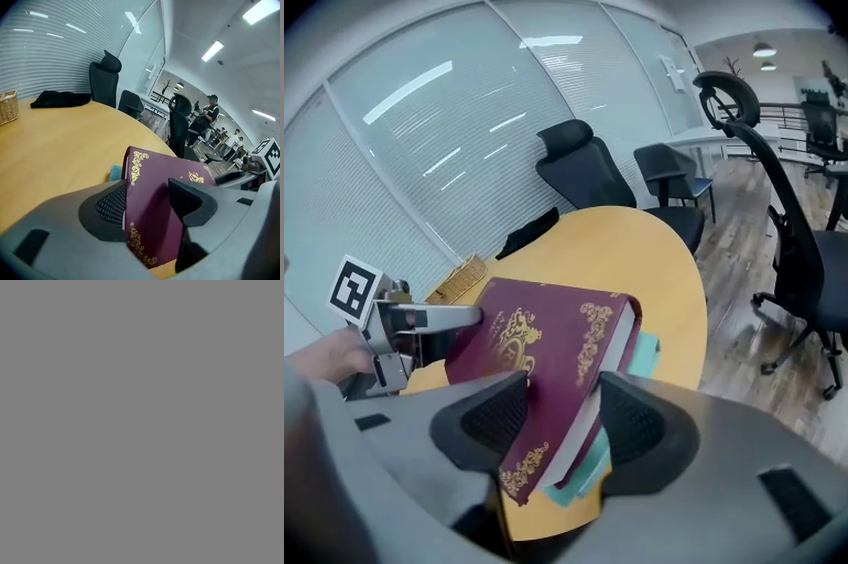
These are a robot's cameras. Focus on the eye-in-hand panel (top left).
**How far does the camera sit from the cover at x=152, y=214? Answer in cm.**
7.4

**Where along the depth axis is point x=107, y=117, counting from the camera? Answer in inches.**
15.2

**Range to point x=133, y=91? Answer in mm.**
1734

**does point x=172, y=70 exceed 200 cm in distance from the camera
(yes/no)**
Yes.

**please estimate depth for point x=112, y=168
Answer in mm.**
158

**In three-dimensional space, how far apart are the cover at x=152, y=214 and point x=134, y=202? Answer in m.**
0.025

